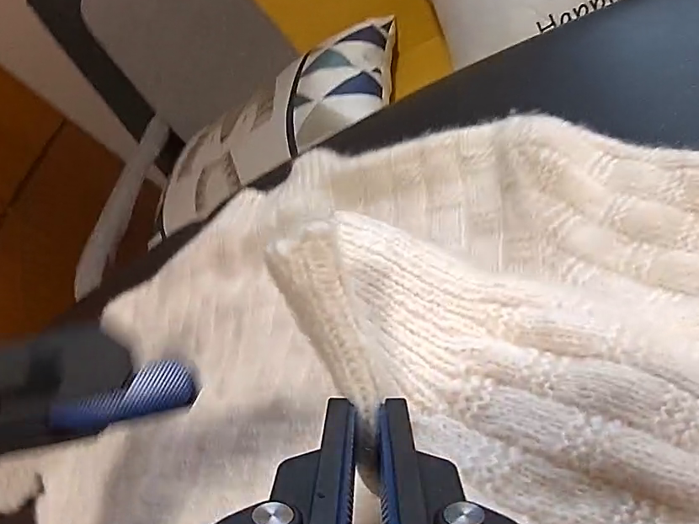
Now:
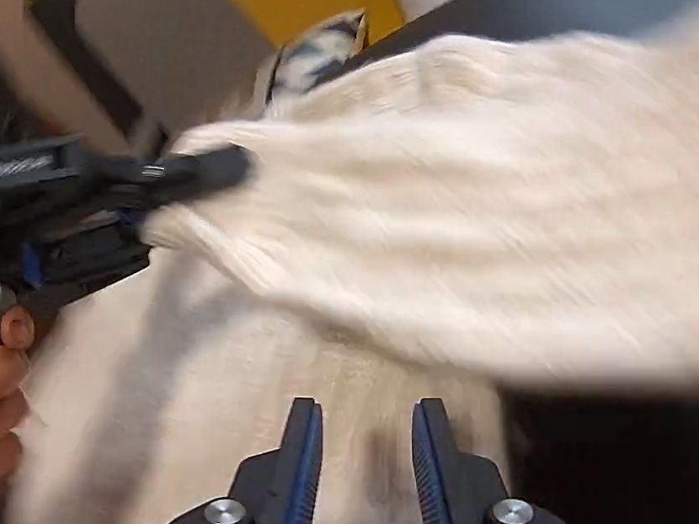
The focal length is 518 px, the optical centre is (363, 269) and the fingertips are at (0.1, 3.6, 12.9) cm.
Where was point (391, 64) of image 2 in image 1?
[457, 140]
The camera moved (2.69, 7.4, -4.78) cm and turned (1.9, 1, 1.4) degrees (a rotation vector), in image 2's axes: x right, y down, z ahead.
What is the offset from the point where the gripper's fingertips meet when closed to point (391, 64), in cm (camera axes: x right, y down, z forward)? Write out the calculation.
In image 1: (457, 140)
Lens distortion: too large to triangulate
Depth: about 30.3 cm
Right of the camera: about 1.7 cm
Down from the camera: about -12.7 cm
Offset = (right, down, depth) - fingertips = (1.7, -12.7, 30.3) - (0.1, 3.6, 12.9) = (1.6, -16.3, 17.4) cm
Is that point where the fingertips would close? no
